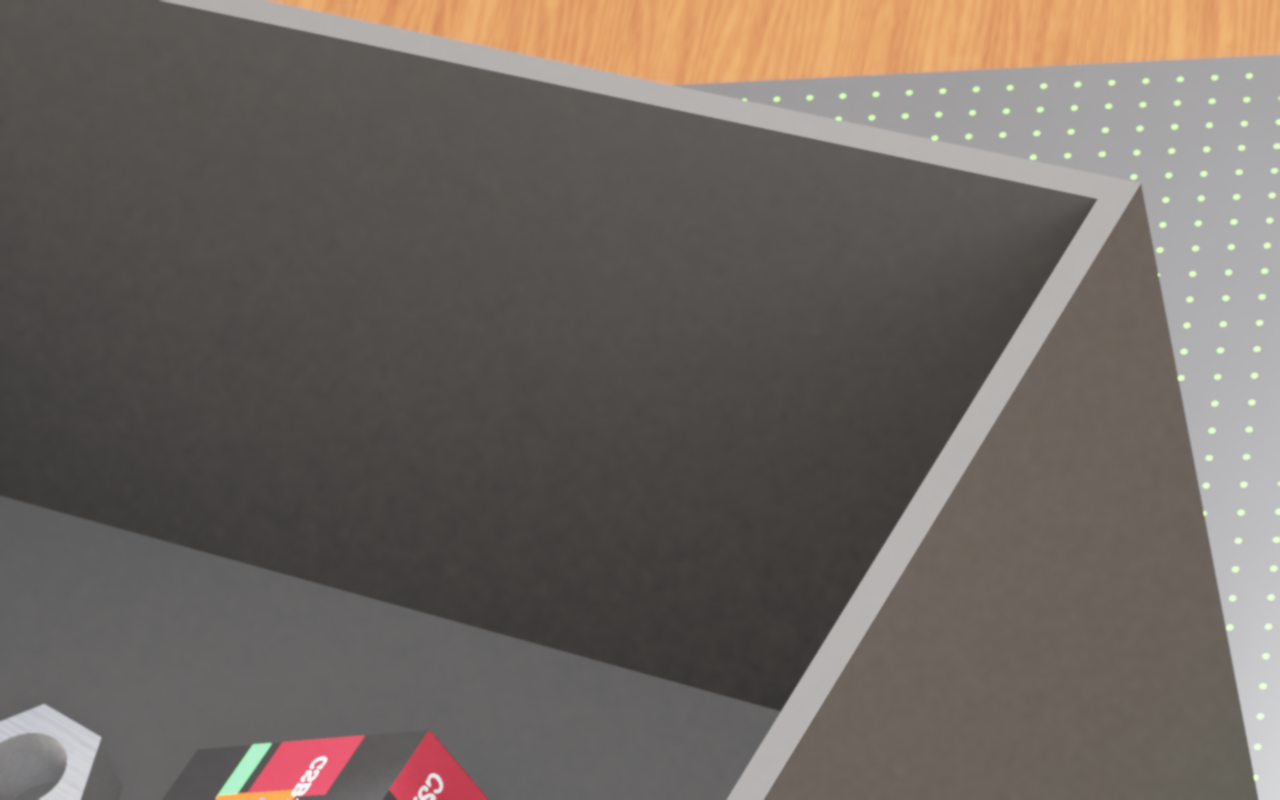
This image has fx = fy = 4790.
Estimate how far from the lens pixel column 1169, row 384 is. Answer in a sentence.
=> The depth is 1.059 m.
I need to know if pixel column 1058, row 559 is closer than 2 m to the camera.
=> Yes.
Depth estimate for pixel column 71, row 534, please. Tell me briefly.
=> 1.330 m or so.
